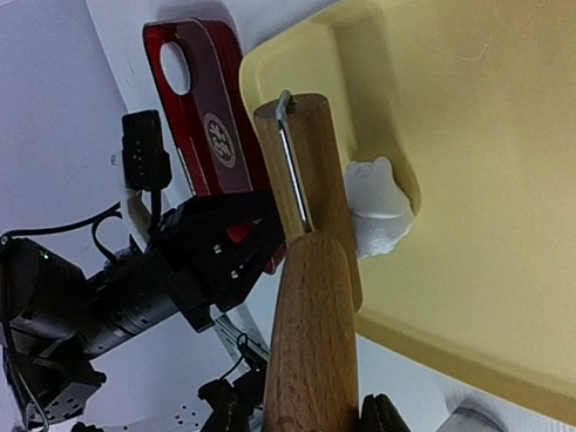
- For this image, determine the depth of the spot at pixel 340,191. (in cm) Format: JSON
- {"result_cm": 15}
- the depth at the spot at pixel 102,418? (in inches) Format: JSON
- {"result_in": 28}
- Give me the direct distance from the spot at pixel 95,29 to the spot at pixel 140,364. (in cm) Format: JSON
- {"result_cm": 66}
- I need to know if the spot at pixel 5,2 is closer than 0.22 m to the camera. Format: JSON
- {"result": false}
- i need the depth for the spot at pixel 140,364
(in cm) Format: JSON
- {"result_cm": 76}
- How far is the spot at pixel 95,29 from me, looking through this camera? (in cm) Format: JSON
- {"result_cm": 64}
